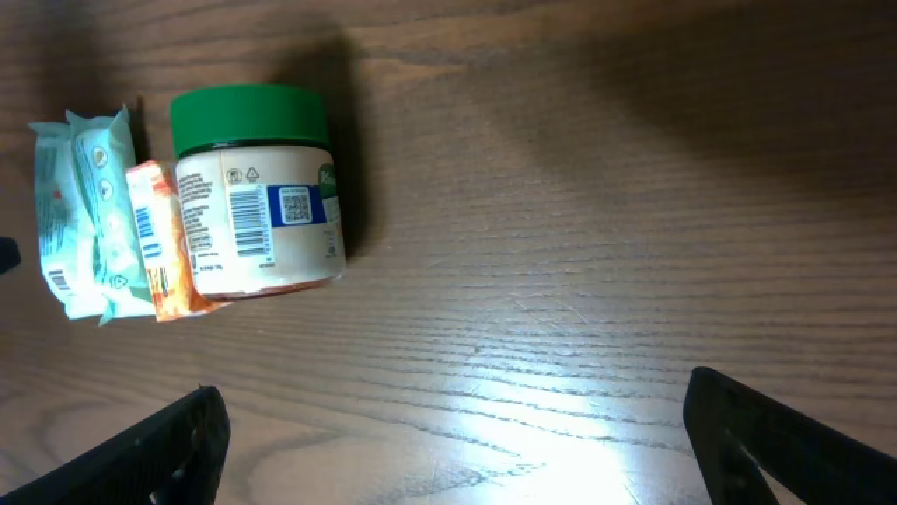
Q: My fingers need to get to the barcode at [247, 201]. Left or right, up or down, forward or back, by how much each? Tell me briefly.
A: Getting the fingertips onto the barcode at [247, 201] requires moving 77mm left, 15mm up and 97mm forward.
